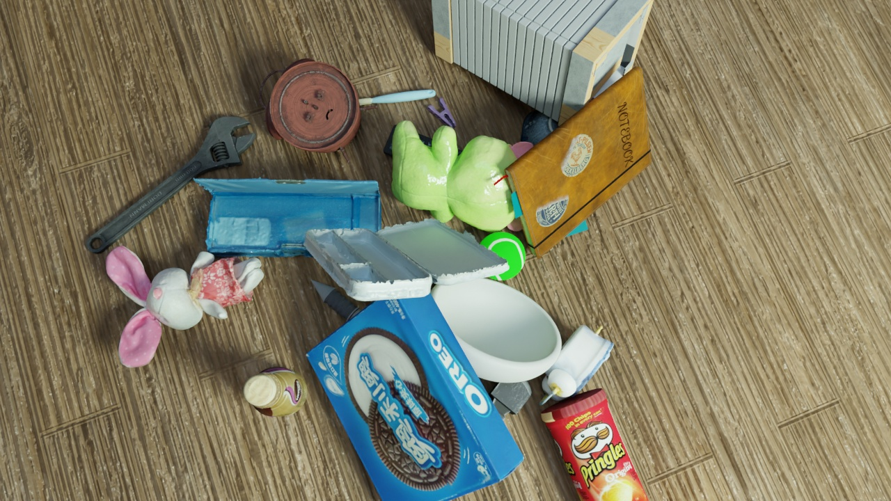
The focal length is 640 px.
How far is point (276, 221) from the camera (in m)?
0.782
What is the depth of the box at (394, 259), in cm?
74.0
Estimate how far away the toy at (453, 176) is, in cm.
83.9
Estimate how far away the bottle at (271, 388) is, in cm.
75.0
